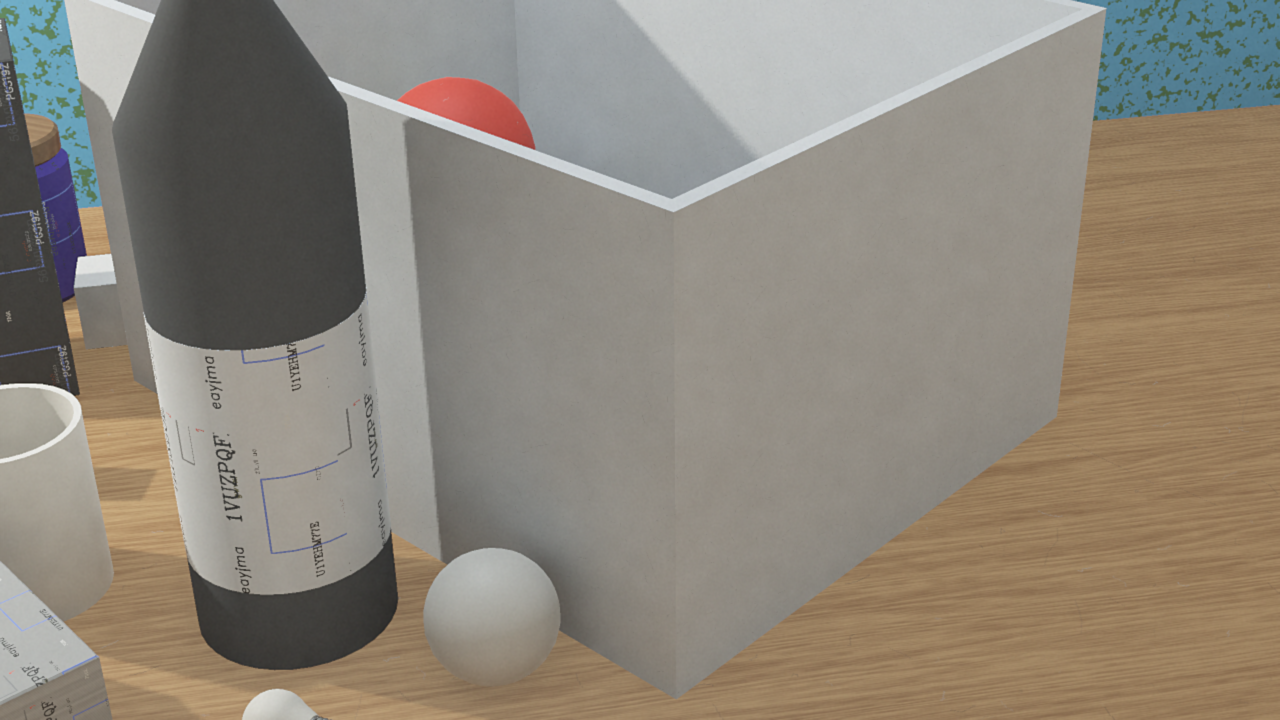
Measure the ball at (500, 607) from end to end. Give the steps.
True span ≈ 5.5 cm
Edge pixels: (443, 665), (540, 568)
Apparent span = √((540 - 443)² + (665 - 568)²) = 137 px
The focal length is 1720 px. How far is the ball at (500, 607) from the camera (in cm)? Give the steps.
Depth = focal length · true span / apparent span = 1720 · 5.5 / 137 = 69.1 cm
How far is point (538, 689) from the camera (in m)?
0.71
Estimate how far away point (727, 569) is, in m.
0.70
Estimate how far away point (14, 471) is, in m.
0.72
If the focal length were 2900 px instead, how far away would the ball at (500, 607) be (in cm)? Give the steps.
Depth = focal length · true span / apparent span = 2900 · 5.5 / 137 = 116.4 cm
